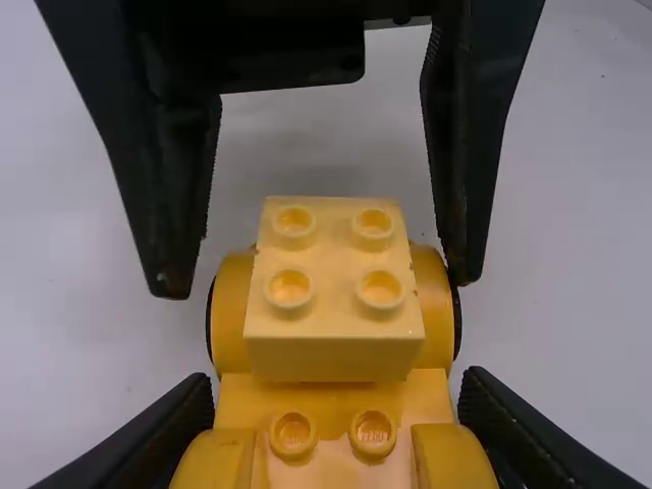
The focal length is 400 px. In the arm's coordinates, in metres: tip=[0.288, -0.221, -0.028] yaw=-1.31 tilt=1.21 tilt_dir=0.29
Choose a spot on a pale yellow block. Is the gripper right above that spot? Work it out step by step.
Pale yellow block: pixel (320, 323)
Where the gripper would land: (336, 392)
Error right in the image ~ 0.000 m
Error up in the image ~ 0.000 m
Image right, in the arm's axes = (cos(yaw), sin(yaw)) = (cos(-1.31), sin(-1.31)) = (0.258, -0.966)
Image up, in the arm's axes = (-sin(yaw), cos(yaw)) = (0.966, 0.258)
Move = error right * image right + error up * image up = 0.000 * (0.258, -0.966) + 0.000 * (0.966, 0.258) = (0.000, 0.000) m
New position = tip + move = (0.288, -0.221) + (0.000, 0.000) = (0.288, -0.221) m
Length of the move = sqrt(0.000**2 + 0.000**2) = 0.000 m
Lined up (within 0.02 m)? 0.000 < 0.02, so yes
